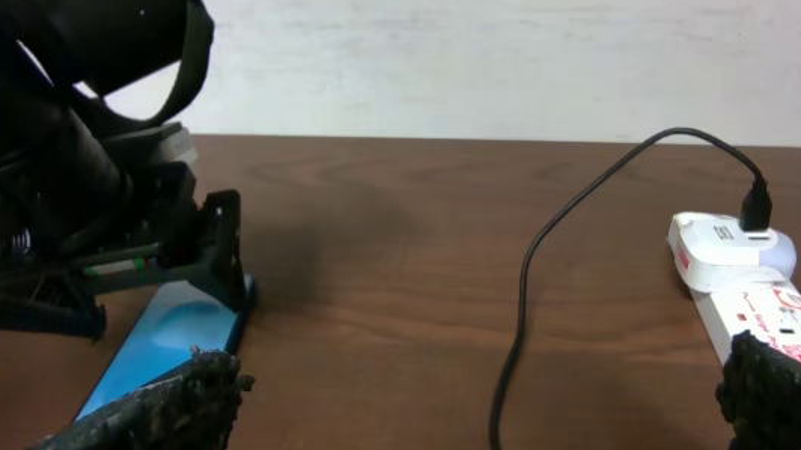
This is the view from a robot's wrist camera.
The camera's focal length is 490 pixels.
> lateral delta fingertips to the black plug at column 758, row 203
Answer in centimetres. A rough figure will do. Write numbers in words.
Nineteen centimetres right.
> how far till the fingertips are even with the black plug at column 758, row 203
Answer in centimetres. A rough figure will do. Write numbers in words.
Twenty-three centimetres.
